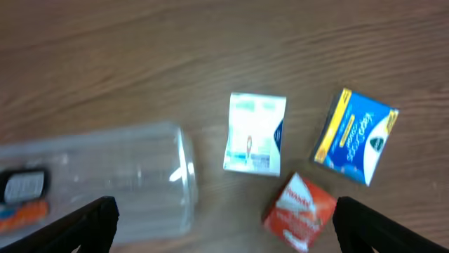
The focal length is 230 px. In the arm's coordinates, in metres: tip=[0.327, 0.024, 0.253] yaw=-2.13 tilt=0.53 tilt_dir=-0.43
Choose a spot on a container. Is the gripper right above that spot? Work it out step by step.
Container: at (128, 164)
Going straight down, the gripper lands at: (234, 165)
Error right in the image ≈ -0.176 m
Error up in the image ≈ -0.003 m
Image right, in the arm's axes = (cos(yaw), sin(yaw)) = (cos(-2.13), sin(-2.13)) = (-0.531, -0.848)
Image up, in the arm's axes = (-sin(yaw), cos(yaw)) = (0.848, -0.531)
Move = error right × image right + error up × image up = -0.176 × (-0.531, -0.848) + (-0.003) × (0.848, -0.531) = (0.091, 0.151) m
Goal = tip + move = (0.327, 0.024) + (0.091, 0.151) = (0.418, 0.175) m
Distance to move = √(0.091² + 0.151²) = 0.176 m
Lined up (within 0.02 m)? 0.176 ≥ 0.02, so no
